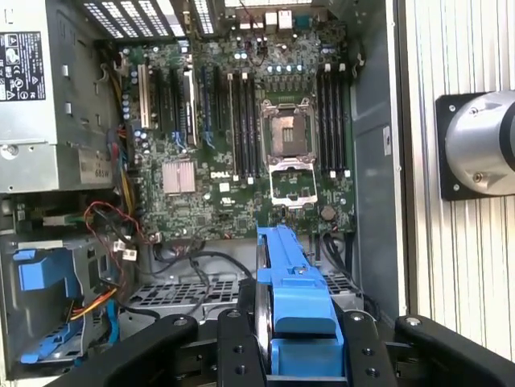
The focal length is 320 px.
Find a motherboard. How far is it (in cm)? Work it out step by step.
Position in the image: (242, 137)
Edge pixels: (130, 142), (350, 125)
Size in the image = √((350 - 130)² + (142 - 125)²) = 221 px
Actual size ≈ 31.4 cm
Distance = focal length · actual size / size in the image = 320 · 31.4 / 221 = 45.5 cm
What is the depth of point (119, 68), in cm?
42.9
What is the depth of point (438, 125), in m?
0.49
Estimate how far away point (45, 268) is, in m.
0.32
